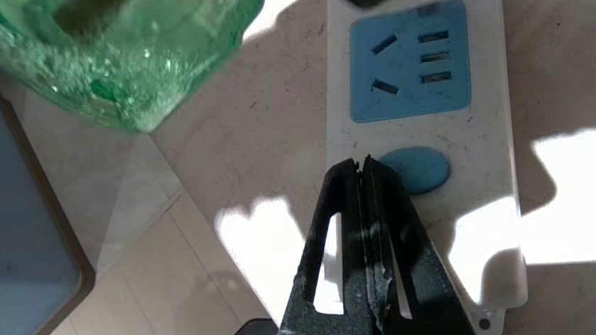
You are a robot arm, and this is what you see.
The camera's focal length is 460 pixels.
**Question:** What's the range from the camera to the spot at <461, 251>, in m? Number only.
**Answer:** 0.106

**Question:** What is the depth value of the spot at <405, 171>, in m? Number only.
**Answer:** 0.112

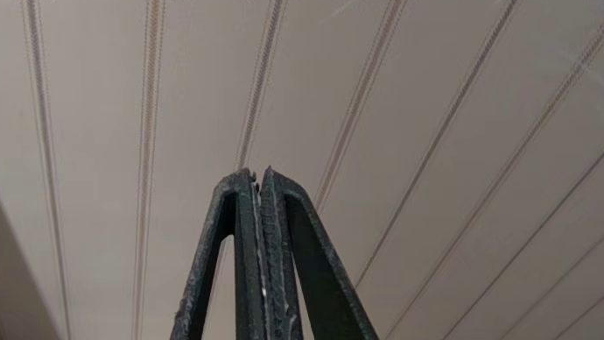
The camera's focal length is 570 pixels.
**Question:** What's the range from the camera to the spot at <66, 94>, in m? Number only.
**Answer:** 0.605

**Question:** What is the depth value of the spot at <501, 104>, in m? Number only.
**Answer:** 0.697

